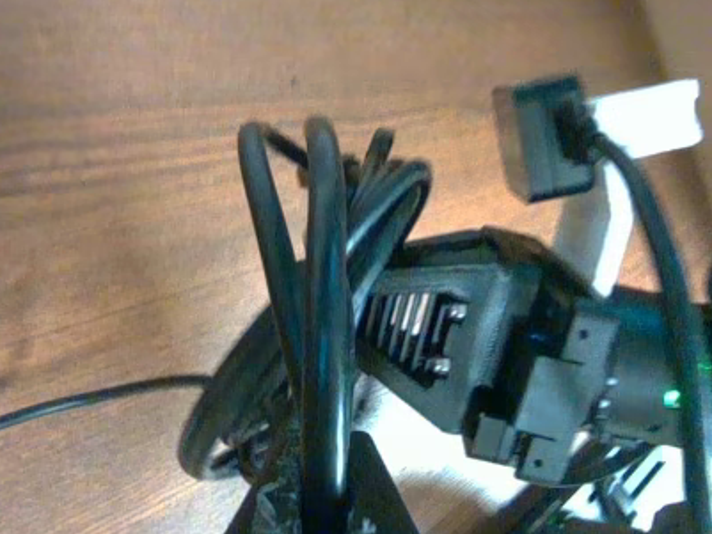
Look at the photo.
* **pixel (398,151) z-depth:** 17.6 in
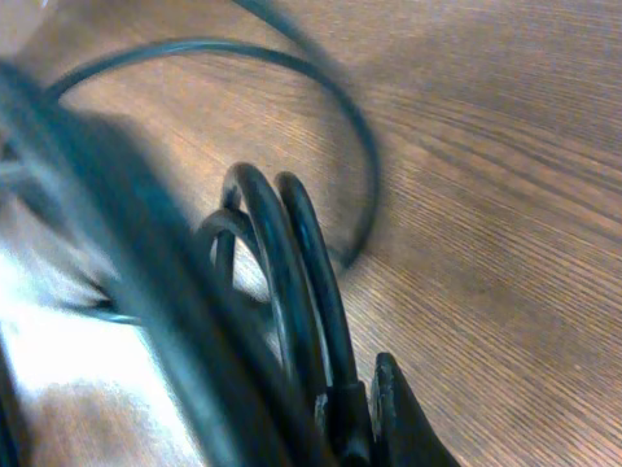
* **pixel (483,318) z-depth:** 7.3 in
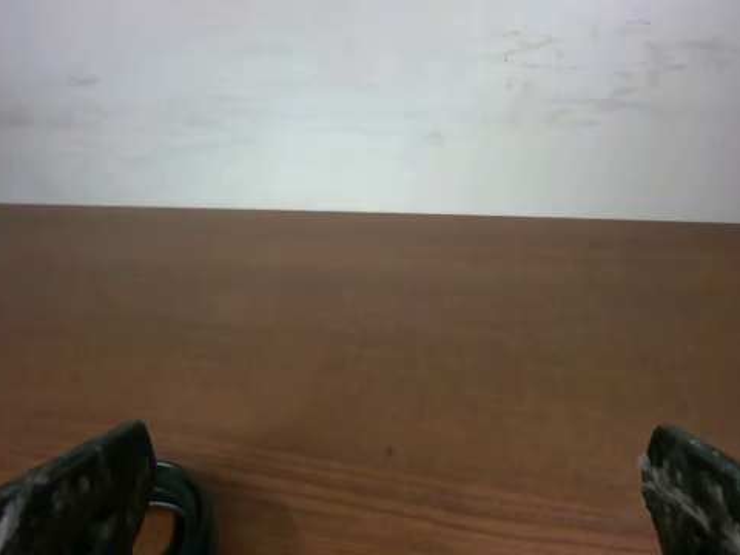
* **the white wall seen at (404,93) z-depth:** 22.4 in
